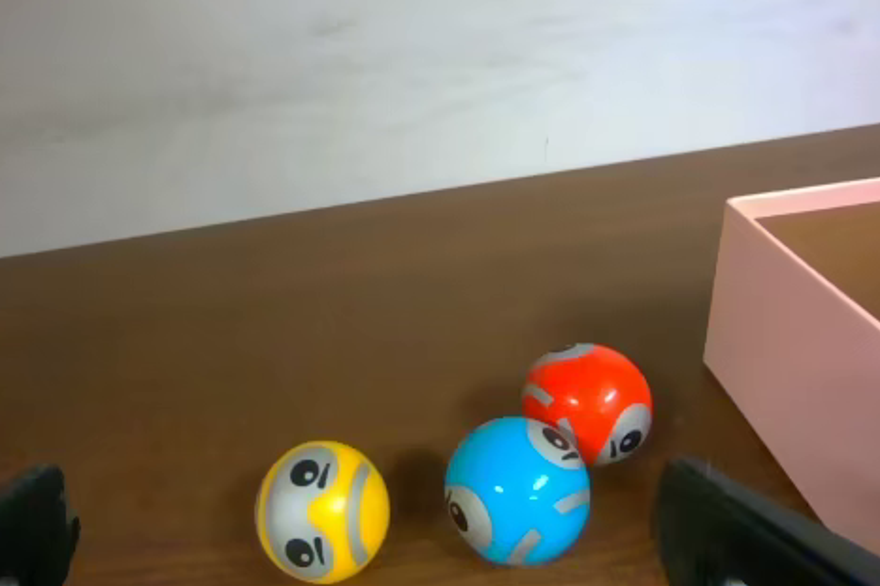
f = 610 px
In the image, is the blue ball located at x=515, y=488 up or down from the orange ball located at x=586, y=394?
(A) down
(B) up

A

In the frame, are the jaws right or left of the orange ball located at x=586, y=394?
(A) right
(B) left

B

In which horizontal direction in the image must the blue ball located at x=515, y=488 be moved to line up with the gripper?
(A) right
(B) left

B

